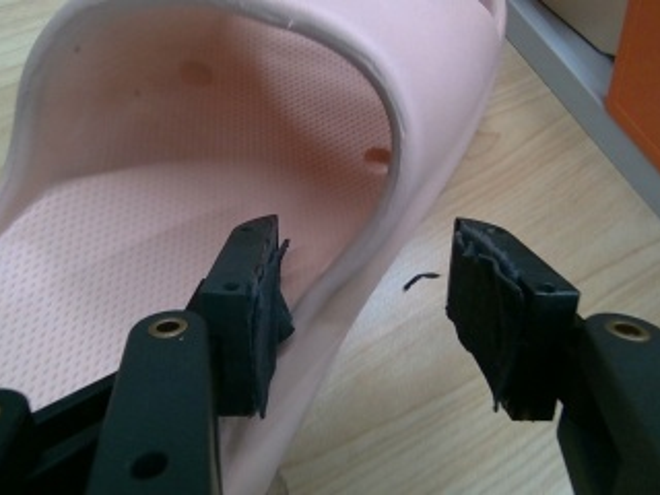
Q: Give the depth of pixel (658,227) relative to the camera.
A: I'd estimate 0.18 meters.
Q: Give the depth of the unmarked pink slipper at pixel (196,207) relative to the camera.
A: I'd estimate 0.14 meters.
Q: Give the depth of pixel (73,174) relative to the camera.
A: I'd estimate 0.13 meters.
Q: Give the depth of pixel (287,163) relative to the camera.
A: I'd estimate 0.15 meters.
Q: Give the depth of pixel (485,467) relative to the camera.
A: I'd estimate 0.13 meters.
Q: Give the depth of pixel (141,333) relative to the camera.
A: I'd estimate 0.07 meters.
